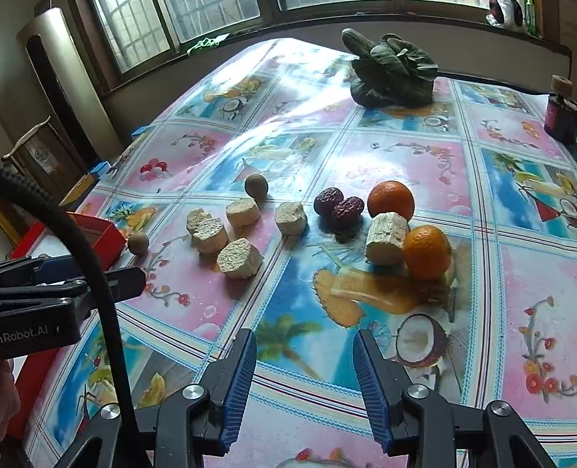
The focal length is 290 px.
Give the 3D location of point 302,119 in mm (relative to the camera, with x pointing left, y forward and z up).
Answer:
(-18, 382, 162)

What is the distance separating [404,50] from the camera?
1.149 ft

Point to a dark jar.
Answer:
(562, 115)

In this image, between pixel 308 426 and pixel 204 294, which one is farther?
pixel 204 294

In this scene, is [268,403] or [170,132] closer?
[268,403]

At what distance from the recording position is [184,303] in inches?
7.85

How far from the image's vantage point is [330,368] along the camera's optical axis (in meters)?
0.142

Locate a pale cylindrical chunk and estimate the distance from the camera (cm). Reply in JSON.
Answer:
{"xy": [385, 238], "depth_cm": 16.7}

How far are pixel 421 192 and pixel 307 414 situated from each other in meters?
0.191

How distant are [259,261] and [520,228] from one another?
0.683 feet

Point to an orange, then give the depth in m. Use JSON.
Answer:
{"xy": [390, 201], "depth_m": 0.188}

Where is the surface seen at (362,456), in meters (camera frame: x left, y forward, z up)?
(-0.035, 0.103, -0.106)

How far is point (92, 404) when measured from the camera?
15.0 centimetres

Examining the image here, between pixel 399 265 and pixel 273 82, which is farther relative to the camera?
pixel 273 82

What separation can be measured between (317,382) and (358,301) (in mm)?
56

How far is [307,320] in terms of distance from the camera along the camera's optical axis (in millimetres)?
167

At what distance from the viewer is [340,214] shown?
205mm

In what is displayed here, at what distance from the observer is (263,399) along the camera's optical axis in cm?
13.7

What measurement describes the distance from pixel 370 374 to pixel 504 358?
10.1cm

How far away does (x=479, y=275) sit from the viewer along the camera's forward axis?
157 millimetres
